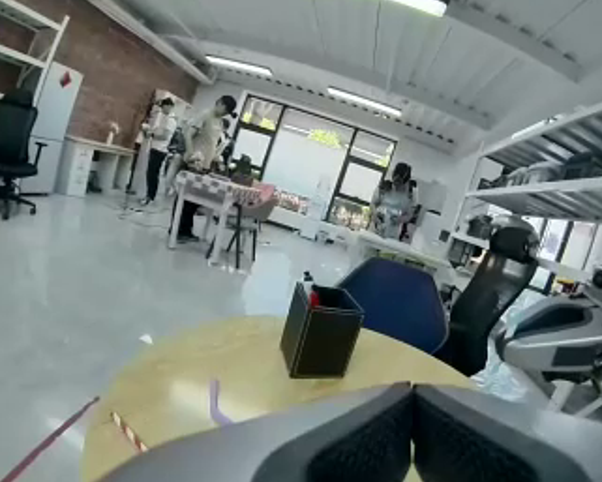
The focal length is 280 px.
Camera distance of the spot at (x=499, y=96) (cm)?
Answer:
about 286.5cm
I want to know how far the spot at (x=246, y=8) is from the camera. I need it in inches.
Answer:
about 131.5in
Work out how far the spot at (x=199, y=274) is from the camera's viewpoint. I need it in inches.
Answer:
about 110.3in
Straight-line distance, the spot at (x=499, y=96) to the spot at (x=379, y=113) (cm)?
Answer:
about 203.9cm
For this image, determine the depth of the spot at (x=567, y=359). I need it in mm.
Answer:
about 140mm
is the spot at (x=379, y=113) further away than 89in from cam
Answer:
yes
